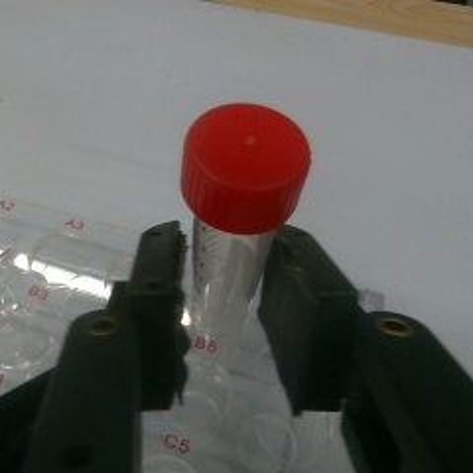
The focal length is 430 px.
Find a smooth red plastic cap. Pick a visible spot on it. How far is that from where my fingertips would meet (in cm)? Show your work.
Where the fingertips would meet: at (214, 261), depth ≈ 11.2 cm
Smooth red plastic cap: at (247, 144), depth ≈ 5.6 cm
Forward = object depth − fingertip depth = 5.6 − 11.2 = -5.6 cm
Right of the fingertips ≈ 0.0 cm
Down from the fingertips ≈ -1.9 cm
Distance = √(forward² + right² + down²) = √((-5.6)² + 0.0² + (-1.9)²) = 5.9 cm
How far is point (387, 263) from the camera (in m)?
0.201
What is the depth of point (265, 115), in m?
0.059
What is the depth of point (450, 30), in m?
0.334
